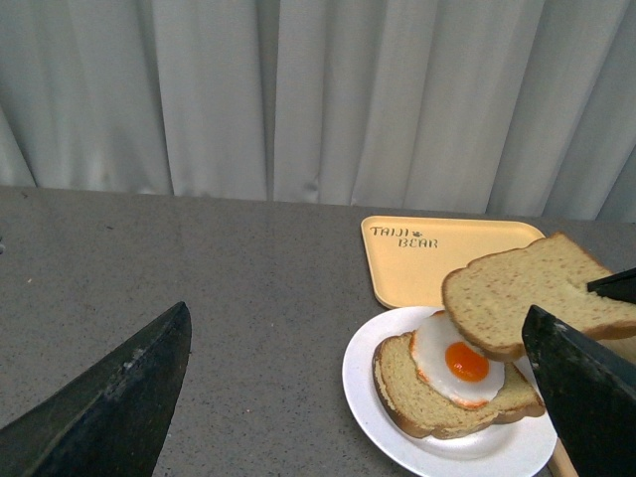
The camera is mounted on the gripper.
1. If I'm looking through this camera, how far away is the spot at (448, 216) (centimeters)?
73.3
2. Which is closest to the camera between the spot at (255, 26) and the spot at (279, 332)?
spot at (279, 332)
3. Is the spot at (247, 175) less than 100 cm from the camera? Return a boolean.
true
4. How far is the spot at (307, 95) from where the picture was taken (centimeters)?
62.0
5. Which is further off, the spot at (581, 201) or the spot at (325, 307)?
spot at (581, 201)
